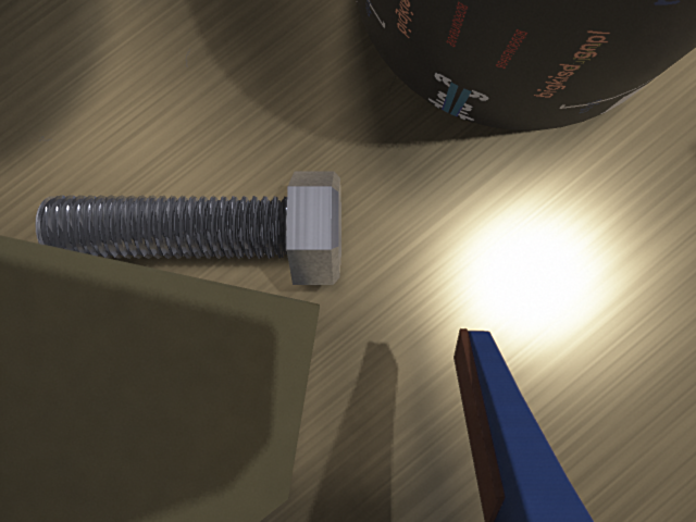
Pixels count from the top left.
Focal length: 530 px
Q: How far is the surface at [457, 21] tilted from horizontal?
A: About 89 deg
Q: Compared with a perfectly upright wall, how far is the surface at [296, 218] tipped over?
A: About 90 deg
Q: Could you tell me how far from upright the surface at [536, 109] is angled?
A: About 1 deg
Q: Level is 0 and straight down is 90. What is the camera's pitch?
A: About 84 deg
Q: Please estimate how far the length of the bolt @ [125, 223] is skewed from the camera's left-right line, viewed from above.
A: About 0 deg
